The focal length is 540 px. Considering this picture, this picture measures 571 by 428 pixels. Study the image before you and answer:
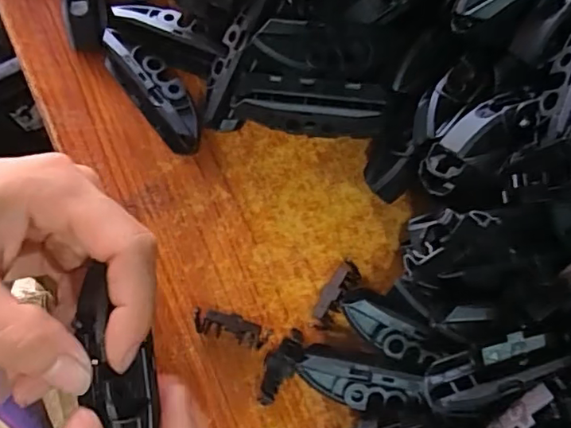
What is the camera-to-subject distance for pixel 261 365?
9.92 inches

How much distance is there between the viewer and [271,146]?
0.28 m

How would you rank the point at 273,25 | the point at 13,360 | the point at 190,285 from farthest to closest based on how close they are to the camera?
the point at 190,285 → the point at 273,25 → the point at 13,360

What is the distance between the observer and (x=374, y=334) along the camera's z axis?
239mm

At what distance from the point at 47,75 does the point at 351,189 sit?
0.17m

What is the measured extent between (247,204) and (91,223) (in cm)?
10.1

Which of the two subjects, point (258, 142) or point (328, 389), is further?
point (258, 142)

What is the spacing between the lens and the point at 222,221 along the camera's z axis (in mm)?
266

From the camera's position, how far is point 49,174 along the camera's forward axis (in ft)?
0.59

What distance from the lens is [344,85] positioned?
24.9 centimetres

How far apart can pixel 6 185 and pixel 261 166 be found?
12.5cm

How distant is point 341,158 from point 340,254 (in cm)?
4.9

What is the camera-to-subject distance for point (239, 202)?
269 millimetres

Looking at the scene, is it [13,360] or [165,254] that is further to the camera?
[165,254]

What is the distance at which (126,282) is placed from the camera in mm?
178

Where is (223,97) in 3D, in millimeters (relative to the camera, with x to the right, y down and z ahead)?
(-29, -55, 255)

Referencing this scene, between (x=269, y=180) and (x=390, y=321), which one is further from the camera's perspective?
(x=269, y=180)

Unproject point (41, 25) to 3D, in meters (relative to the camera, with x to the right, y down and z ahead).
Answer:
(-0.129, -0.100, 0.287)

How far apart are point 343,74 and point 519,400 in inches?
5.94

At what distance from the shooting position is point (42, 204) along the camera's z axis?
178 millimetres

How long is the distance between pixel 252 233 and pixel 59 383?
11.4 centimetres

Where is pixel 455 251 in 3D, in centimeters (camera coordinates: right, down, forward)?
(5.8, 1.3, 18.5)

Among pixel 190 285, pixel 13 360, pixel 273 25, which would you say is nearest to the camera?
pixel 13 360
